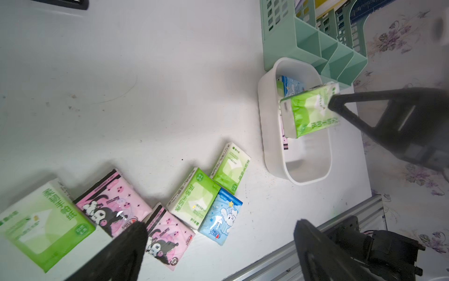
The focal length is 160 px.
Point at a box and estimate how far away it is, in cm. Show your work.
Position in the image: (190, 202)
Endpoints: (180, 187), (209, 208)
Apparent size = √((209 - 180)² + (208 - 187)²) = 36 px
True size ≈ 5.6 cm
Depth = focal length × true size / apparent size = 160 × 5.6 / 36 = 24.9 cm
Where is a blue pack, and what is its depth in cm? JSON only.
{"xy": [219, 220], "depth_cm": 25.9}
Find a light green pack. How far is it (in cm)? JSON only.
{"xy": [44, 224], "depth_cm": 16.8}
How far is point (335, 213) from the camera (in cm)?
45.9
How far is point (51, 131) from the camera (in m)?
0.199
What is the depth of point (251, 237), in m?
0.318
